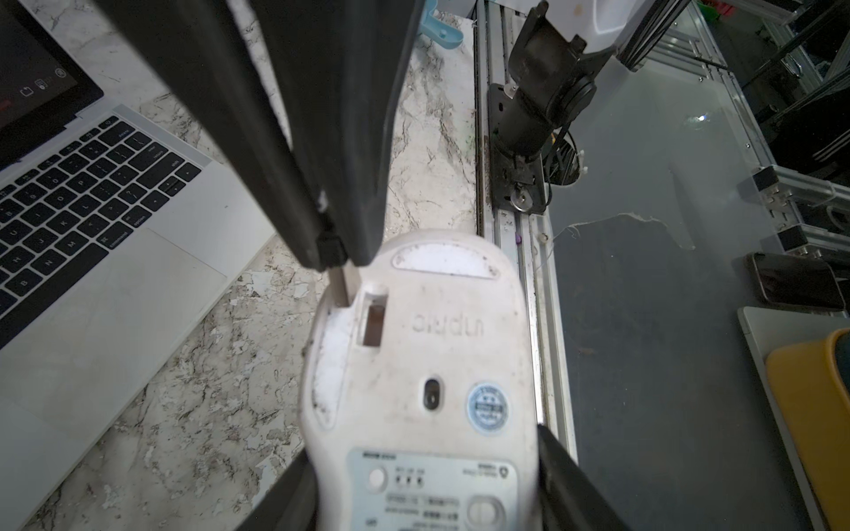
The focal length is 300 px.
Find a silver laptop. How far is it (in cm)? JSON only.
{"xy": [115, 257], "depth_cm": 25.1}
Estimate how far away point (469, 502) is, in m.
0.064
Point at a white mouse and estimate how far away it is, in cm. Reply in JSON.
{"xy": [428, 368], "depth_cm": 7.6}
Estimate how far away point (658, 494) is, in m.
0.294
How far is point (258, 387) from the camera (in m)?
0.248
